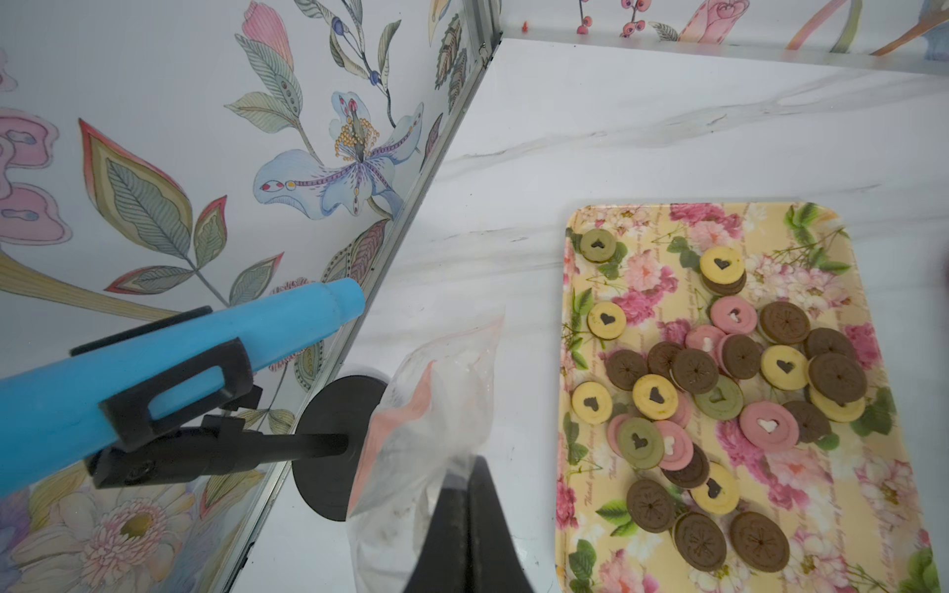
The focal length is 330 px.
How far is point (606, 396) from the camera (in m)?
0.258
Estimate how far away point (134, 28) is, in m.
0.194
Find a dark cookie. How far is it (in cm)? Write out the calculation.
Location: (759, 540)
Edge pixels: (742, 559), (777, 525)
Apparent size = √((777 − 742)² + (559 − 525)²) = 49 px
True size ≈ 3.1 cm
Depth = focal length × true size ÷ apparent size = 330 × 3.1 ÷ 49 = 20.9 cm
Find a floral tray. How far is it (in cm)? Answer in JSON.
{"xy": [835, 488], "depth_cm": 22.0}
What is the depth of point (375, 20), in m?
0.344
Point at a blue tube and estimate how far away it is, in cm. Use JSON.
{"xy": [84, 386], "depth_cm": 11.9}
